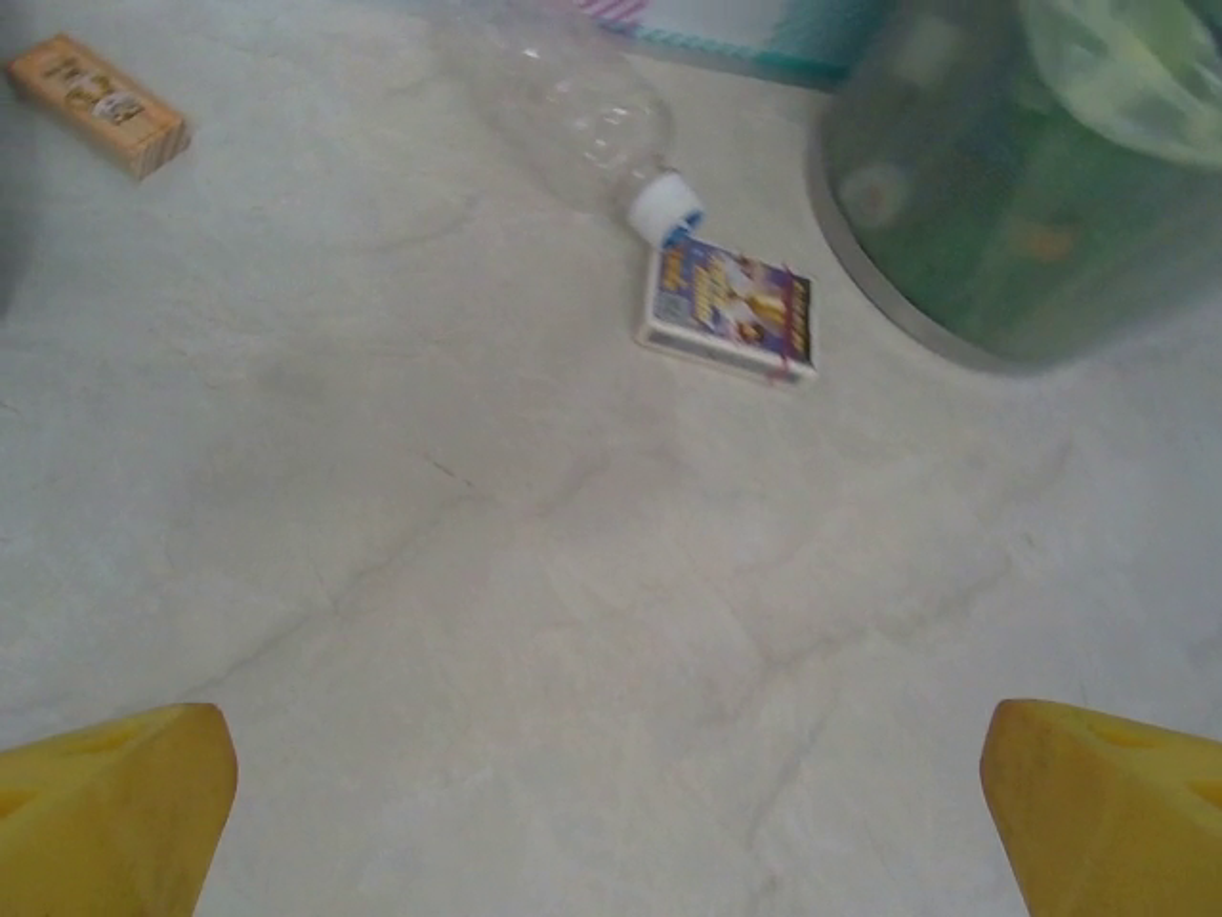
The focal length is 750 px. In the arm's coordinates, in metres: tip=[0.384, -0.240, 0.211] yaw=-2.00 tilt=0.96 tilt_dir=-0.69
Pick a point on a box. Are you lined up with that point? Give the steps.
Box: pixel (728, 310)
Where the gripper would land, going straight down: (413, 798)
Offset right in the picture ≈ 0.121 m
Offset up in the picture ≈ 0.209 m
Picture right, in the arm's axes = (cos(yaw), sin(yaw)) = (cos(-2.00), sin(-2.00)) = (-0.416, -0.909)
Picture up, in the arm's axes = (-sin(yaw), cos(yaw)) = (0.909, -0.416)
Move = offset right × picture right + offset up × picture up = 0.121 × (-0.416, -0.909) + 0.209 × (0.909, -0.416) = (0.140, -0.197) m
Goal = tip + move = (0.384, -0.240) + (0.140, -0.197) = (0.524, -0.437) m
Length of the move = √(0.140² + (-0.197)²) = 0.242 m
Lined up (within 0.02 m)? 0.242 ≥ 0.02, so no
